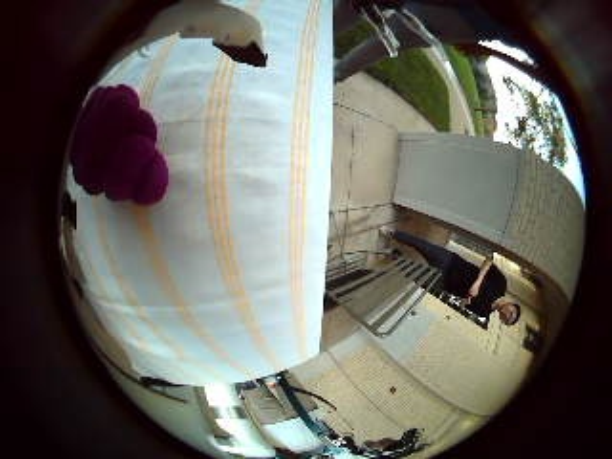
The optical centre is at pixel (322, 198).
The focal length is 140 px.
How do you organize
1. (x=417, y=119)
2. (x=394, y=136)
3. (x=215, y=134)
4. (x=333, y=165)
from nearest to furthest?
(x=215, y=134) → (x=333, y=165) → (x=394, y=136) → (x=417, y=119)

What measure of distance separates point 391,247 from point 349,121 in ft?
4.987

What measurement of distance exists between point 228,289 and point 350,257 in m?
1.296

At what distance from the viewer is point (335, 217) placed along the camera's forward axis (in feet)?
3.703

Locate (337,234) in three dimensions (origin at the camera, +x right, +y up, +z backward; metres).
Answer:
(0.161, -0.201, -1.191)

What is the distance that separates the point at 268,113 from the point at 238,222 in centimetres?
8.3

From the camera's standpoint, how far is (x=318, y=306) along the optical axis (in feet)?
0.589

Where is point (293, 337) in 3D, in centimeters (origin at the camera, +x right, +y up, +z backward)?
(-3.8, -19.8, -17.6)

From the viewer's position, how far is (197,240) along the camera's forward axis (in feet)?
0.281

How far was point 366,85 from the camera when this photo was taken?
0.904m

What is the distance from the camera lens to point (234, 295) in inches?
4.38

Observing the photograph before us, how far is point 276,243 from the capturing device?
0.396ft

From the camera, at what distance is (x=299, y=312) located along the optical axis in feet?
0.535

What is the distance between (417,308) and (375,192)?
11.043ft

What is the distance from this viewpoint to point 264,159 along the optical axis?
9.7 cm

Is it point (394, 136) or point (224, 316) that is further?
point (394, 136)

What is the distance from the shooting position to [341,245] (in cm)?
125.9

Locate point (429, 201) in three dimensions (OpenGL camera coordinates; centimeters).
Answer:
(102.4, 7.9, -112.3)

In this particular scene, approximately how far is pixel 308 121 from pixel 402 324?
3.819m

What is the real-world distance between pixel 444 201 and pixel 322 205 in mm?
1399

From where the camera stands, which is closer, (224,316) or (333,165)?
(224,316)

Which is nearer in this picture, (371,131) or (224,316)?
(224,316)

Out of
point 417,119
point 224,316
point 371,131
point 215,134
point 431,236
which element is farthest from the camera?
point 431,236
